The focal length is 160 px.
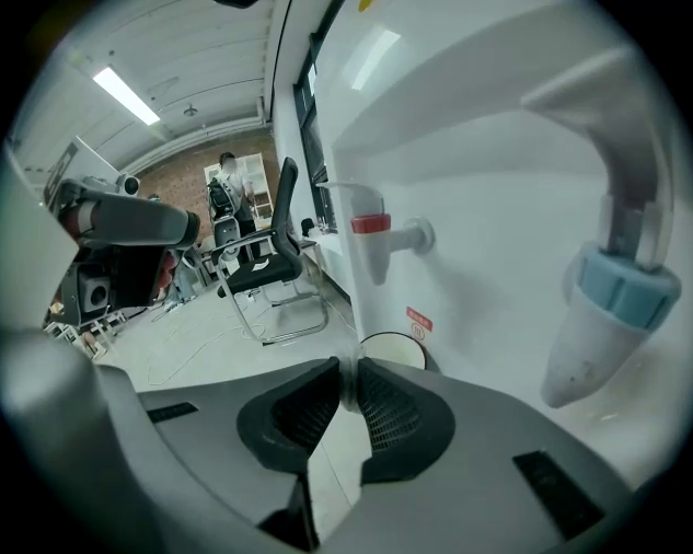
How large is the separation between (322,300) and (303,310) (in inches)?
7.29

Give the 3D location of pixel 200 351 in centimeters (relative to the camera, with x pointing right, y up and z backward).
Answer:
(-112.1, -57.8, -93.3)

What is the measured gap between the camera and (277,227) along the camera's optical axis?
73.7 cm

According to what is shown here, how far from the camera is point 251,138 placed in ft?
7.443

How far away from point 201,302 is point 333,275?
1.858 metres

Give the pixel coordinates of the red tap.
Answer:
[376, 229]

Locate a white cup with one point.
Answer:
(392, 347)

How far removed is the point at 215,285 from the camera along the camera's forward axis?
222.8cm

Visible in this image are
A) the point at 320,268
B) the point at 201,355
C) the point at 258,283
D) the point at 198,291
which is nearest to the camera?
the point at 258,283

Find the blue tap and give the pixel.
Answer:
(609, 313)

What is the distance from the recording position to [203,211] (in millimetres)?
2350

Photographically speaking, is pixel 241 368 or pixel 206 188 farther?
pixel 206 188

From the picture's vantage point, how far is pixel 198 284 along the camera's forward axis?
7.454 feet

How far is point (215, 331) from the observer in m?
1.163

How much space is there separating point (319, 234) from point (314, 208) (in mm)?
492

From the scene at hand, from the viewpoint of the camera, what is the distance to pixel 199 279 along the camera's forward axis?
2.229 m

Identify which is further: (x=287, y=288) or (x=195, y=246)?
(x=195, y=246)

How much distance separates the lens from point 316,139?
65.75 inches

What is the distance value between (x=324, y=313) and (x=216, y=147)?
142.44 inches

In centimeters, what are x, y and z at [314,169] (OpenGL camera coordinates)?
(-42.5, 145.8, -194.3)

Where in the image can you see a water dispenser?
(487, 192)
